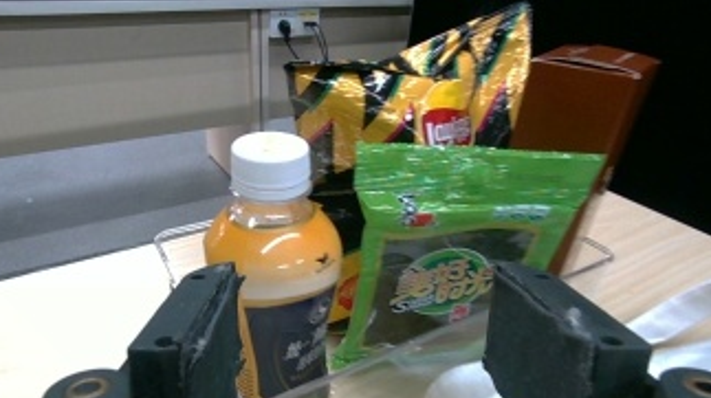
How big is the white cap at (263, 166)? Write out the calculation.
Real size ≈ 2.9 cm
Opposite edges: (232, 166), (309, 166)
Size in the image = 309 − 232 = 77 px
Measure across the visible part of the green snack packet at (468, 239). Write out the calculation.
Real size ≈ 10.6 cm
Opposite edges: (462, 345), (474, 147)
Size in the image = √((474 − 462)² + (345 − 147)²) = 198 px
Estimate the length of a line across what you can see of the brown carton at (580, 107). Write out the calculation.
Real size ≈ 5.5 cm
Opposite edges: (526, 85), (629, 128)
Size in the image = √((629 − 526)² + (128 − 85)²) = 112 px
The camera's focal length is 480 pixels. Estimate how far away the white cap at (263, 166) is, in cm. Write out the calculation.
Depth = focal length × real size ÷ size in the image = 480 × 2.9 ÷ 77 = 18.1 cm
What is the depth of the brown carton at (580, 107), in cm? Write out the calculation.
Depth = focal length × real size ÷ size in the image = 480 × 5.5 ÷ 112 = 23.6 cm
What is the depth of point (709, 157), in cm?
96.9
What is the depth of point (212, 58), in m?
1.471
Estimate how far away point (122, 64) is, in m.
1.351
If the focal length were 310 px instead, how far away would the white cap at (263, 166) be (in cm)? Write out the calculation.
Depth = focal length × real size ÷ size in the image = 310 × 2.9 ÷ 77 = 11.7 cm
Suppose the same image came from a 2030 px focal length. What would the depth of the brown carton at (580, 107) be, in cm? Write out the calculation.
Depth = focal length × real size ÷ size in the image = 2030 × 5.5 ÷ 112 = 99.7 cm
